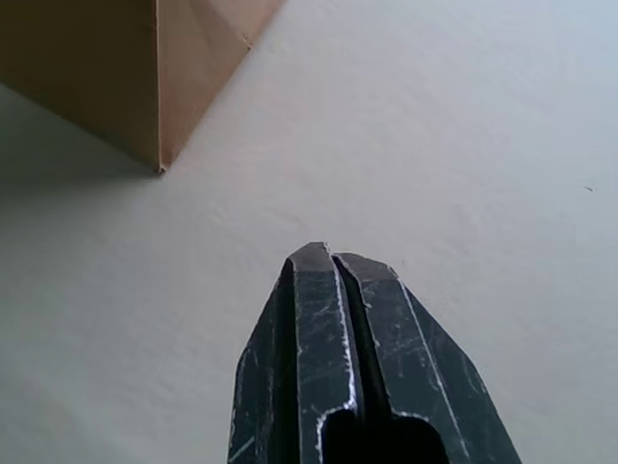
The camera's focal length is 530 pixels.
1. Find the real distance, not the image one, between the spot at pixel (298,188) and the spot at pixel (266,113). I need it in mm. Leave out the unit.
29
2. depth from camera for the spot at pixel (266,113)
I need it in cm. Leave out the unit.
17.7
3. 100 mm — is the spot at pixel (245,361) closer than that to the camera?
Yep
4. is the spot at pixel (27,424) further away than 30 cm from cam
Nope
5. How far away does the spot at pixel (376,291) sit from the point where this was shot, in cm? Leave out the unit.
7.5
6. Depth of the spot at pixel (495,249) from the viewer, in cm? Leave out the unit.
17.2
